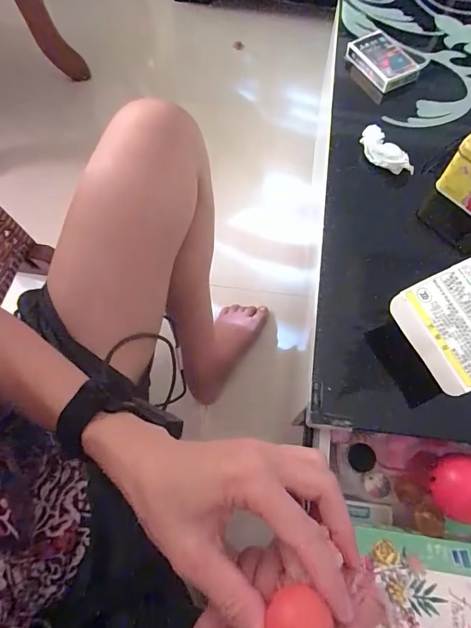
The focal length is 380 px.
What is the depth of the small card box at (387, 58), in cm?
52.4
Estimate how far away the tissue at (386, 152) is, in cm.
46.5
